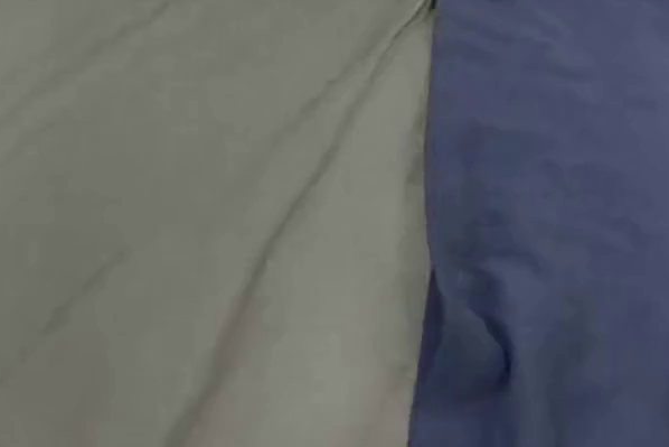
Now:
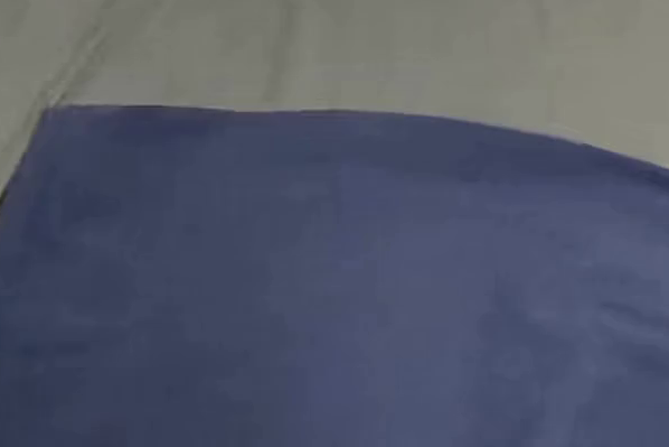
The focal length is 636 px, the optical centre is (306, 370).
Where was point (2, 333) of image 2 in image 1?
[452, 93]
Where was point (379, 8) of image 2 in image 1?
out of view
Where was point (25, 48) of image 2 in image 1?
out of view
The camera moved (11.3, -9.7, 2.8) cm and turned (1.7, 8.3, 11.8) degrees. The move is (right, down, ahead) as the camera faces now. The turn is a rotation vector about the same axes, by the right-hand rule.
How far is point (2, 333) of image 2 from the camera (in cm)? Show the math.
Match in image 1: (452, 93)
Lens distortion: too large to triangulate
Estimated depth ≈ 21.9 cm
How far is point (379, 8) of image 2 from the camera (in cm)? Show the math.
Match in image 1: out of view, so can't triangulate
Estimated depth ≈ 39.0 cm
